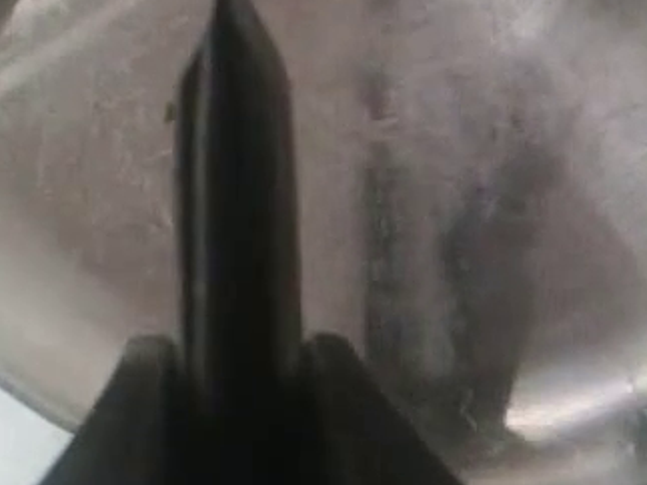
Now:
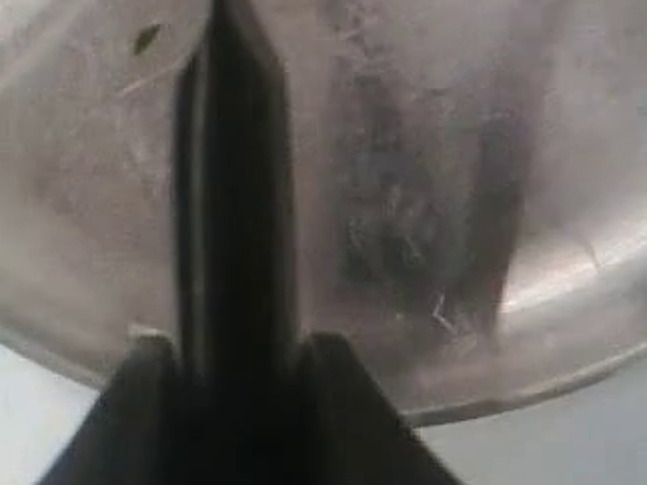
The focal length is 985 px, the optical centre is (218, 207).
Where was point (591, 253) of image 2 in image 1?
[627, 371]
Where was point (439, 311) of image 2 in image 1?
[466, 408]
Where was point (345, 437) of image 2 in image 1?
on the gripper
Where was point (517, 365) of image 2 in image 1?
[542, 477]
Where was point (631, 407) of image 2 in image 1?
out of view
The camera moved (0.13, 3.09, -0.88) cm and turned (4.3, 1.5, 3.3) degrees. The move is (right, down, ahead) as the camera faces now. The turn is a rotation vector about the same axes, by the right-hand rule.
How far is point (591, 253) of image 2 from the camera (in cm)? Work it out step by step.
Match in image 1: (627, 371)
Lens distortion: small
Without the rotation = (627, 371) rotated by (-4.3, -1.5, -3.3) degrees = (614, 423)
Disparity in y = 423 - 253 = 170 px
Pixels from centre = 423 - 207 = 216 px
Depth = (focal length * move down - pixels from centre * move ahead) / disparity = (985 * 3.09 - 216 * (-0.88)) / 170 = (3043.65 - (-190.08)) / 170 = 3233.73 / 170 = 19.0 cm
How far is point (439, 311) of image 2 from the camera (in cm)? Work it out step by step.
Match in image 1: (466, 408)
Lens distortion: small
Without the rotation = (466, 408) rotated by (-4.3, -1.5, -3.3) degrees = (456, 471)
Disparity in y = 471 - 311 = 160 px
Pixels from centre = 471 - 207 = 264 px
Depth = (focal length * move down - pixels from centre * move ahead) / disparity = (985 * 3.09 - 264 * (-0.88)) / 160 = (3043.65 - (-232.32)) / 160 = 3275.97 / 160 = 20.5 cm
